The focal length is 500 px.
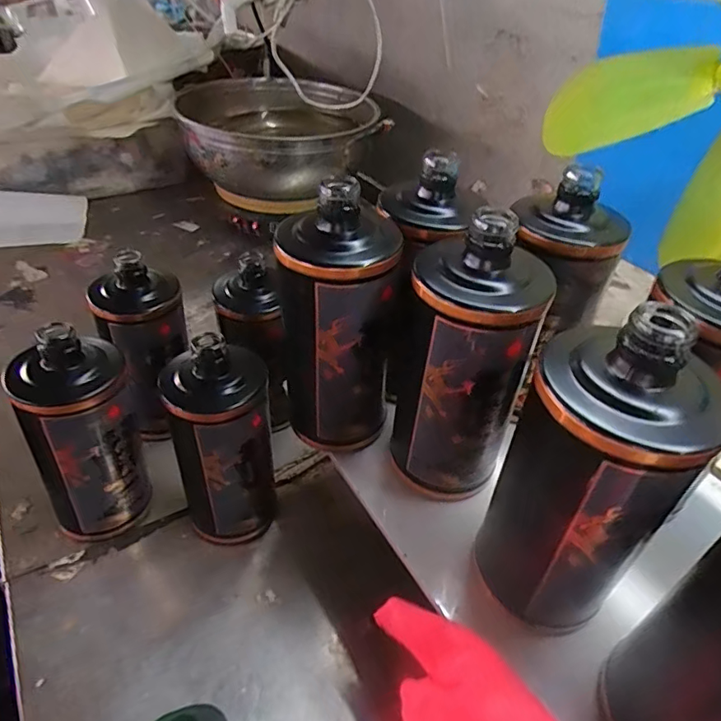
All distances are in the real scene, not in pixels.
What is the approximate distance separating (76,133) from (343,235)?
0.81m

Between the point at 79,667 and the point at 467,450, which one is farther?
the point at 79,667

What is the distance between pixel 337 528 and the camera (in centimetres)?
46.6

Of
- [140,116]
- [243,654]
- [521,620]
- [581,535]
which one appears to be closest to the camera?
[581,535]

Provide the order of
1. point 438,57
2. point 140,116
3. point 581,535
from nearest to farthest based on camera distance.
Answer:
point 581,535, point 438,57, point 140,116

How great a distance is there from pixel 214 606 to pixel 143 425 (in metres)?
0.21

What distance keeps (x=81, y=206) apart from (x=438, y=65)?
0.69 m

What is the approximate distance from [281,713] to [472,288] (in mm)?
323

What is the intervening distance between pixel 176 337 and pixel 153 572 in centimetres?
20.9

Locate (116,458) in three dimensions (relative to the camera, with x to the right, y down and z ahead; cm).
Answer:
(-19.7, 7.9, 40.4)

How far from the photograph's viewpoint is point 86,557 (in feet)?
1.43

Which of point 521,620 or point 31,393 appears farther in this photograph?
point 31,393

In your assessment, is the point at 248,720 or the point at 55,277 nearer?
the point at 248,720

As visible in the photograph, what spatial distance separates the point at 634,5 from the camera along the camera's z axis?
0.51 m

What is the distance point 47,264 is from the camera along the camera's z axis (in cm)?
79.4

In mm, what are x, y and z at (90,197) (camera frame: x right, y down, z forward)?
(-528, -320, 982)

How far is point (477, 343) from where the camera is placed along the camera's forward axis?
0.27 meters

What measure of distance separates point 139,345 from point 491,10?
60.7 cm

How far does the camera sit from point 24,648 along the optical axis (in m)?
0.38

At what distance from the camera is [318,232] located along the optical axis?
1.006ft

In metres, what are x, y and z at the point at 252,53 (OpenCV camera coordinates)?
(-0.250, -0.709, 1.157)

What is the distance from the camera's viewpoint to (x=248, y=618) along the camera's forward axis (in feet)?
1.33

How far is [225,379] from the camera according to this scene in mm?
371
